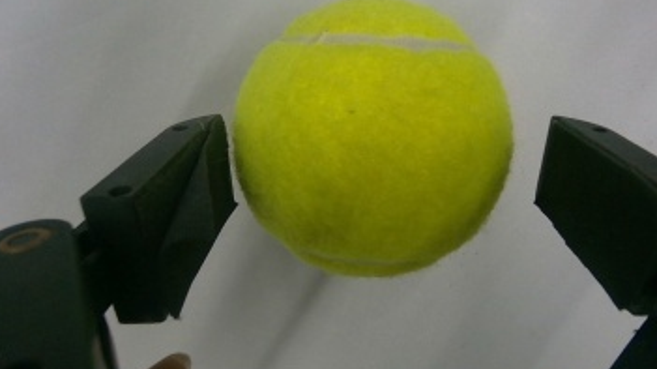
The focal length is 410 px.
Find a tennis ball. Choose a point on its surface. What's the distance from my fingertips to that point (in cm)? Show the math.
Where the fingertips would meet: pixel (385, 147), depth ≈ 10.8 cm
Tennis ball: pixel (373, 132), depth ≈ 7.2 cm
Ahead = object depth − fingertip depth = 7.2 − 10.8 = -3.6 cm
Right of the fingertips ≈ -0.4 cm
Down from the fingertips ≈ -0.1 cm
Distance = √(ahead² + right² + down²) = √((-3.6)² + (-0.4)² + (-0.1)²) = 3.6 cm
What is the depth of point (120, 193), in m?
0.063
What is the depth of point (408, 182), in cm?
7.5
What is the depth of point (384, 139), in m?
0.073
